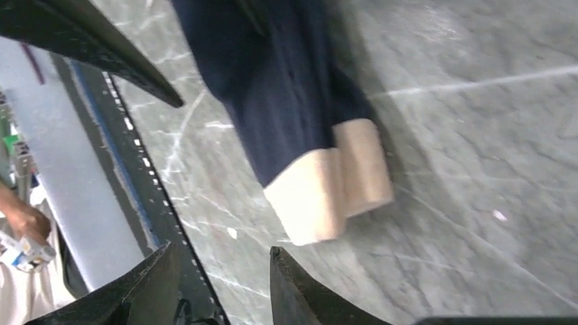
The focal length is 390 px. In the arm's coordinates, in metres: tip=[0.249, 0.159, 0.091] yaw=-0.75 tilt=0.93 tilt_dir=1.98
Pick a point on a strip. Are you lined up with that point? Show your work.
Strip: at (280, 90)
Spot straight below the gripper: (294, 218)
Offset right in the picture ≈ -0.027 m
Offset up in the picture ≈ 0.048 m
Picture right, in the arm's axes = (cos(yaw), sin(yaw)) = (cos(-0.75), sin(-0.75)) = (0.732, -0.682)
Picture up, in the arm's axes = (-sin(yaw), cos(yaw)) = (0.682, 0.732)
Move = offset right × picture right + offset up × picture up = -0.027 × (0.732, -0.682) + 0.048 × (0.682, 0.732) = (0.013, 0.054) m
New position = tip + move = (0.249, 0.159) + (0.013, 0.054) = (0.262, 0.213) m
Distance to move = √(0.013² + 0.054²) = 0.056 m
Lined up (within 0.02 m)? 0.056 ≥ 0.02, so no
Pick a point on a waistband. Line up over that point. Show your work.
Waistband: at (330, 189)
Spot straight below the gripper: (294, 218)
Offset right in the picture ≈ 0.013 m
Offset up in the picture ≈ 0.018 m
Picture right, in the arm's axes = (cos(yaw), sin(yaw)) = (cos(-0.75), sin(-0.75)) = (0.732, -0.682)
Picture up, in the arm's axes = (-sin(yaw), cos(yaw)) = (0.682, 0.732)
Move = offset right × picture right + offset up × picture up = 0.013 × (0.732, -0.682) + 0.018 × (0.682, 0.732) = (0.022, 0.004) m
New position = tip + move = (0.249, 0.159) + (0.022, 0.004) = (0.271, 0.163) m
Distance to move = √(0.022² + 0.004²) = 0.022 m
Lined up before moving (within 0.02 m)? 0.022 ≥ 0.02, so no
